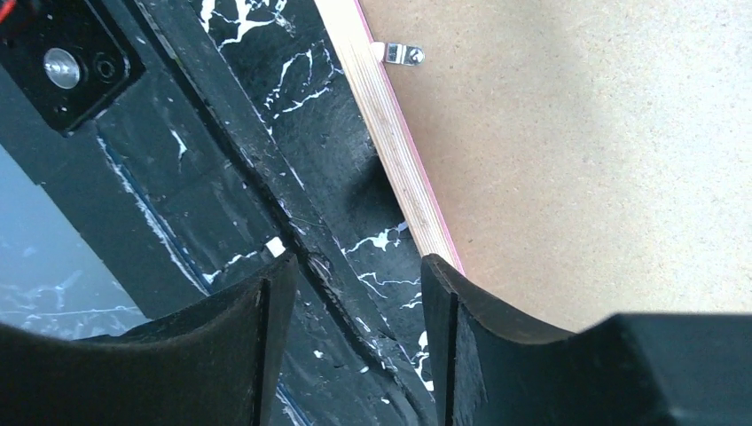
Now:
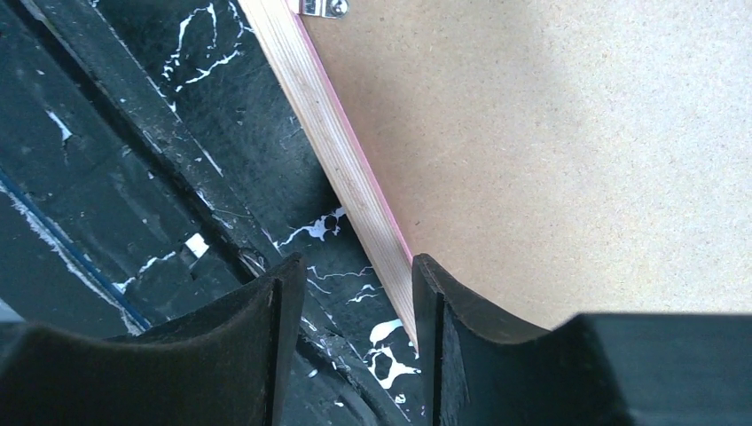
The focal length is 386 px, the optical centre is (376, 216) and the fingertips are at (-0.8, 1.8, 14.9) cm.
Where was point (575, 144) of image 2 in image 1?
[619, 179]
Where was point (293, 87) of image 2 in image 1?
[373, 121]
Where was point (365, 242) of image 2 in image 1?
[423, 254]
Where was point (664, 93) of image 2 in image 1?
[707, 138]
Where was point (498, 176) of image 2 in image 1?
[546, 204]
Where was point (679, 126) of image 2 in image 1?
[722, 168]
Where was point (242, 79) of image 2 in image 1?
[329, 110]
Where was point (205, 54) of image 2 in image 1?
[300, 89]
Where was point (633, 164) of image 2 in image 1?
[675, 200]
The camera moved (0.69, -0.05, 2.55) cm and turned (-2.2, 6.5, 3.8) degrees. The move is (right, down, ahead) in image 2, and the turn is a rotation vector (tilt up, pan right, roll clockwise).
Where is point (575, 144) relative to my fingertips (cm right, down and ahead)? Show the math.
Same point in image 1: (619, 179)
Lens distortion: small, but there's too little parallax to triangulate reliably
Estimated depth: about 14.8 cm
Right of the camera = (x - centre x) * depth / focal length = (575 - 376) * 14.8 / 386 = 7.6 cm
Down from the camera = (y - centre y) * depth / focal length = (144 - 216) * 14.8 / 386 = -2.8 cm
From the fingertips = (right, down, depth) - fingertips = (7.6, -2.8, 14.8) - (-0.8, 1.8, 14.9) = (8.4, -4.6, -0.1) cm
Would closing now pinch that exact spot? no
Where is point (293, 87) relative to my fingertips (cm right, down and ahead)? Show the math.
Same point in image 1: (373, 121)
Lens distortion: small
Without the rotation = (373, 121) rotated by (2.2, -6.5, -3.8) degrees = (322, 106)
Disparity in x = 322 - 293 = 29 px
Pixels from centre = 322 - 376 = -54 px
Depth = (focal length * move right - pixels from centre * move ahead) / disparity = (386 * 0.69 - (-54) * 2.55) / 29 = (266.34 - (-137.7)) / 29 = 404.04 / 29 = 13.9 cm
Right of the camera = (x - centre x) * depth / focal length = (293 - 376) * 13.9 / 386 = -3.0 cm
Down from the camera = (y - centre y) * depth / focal length = (87 - 216) * 13.9 / 386 = -4.6 cm
From the fingertips = (right, down, depth) - fingertips = (-3.0, -4.6, 13.9) - (-0.8, 1.8, 14.9) = (-2.2, -6.4, -1.0) cm
Would closing now pinch that exact spot? no
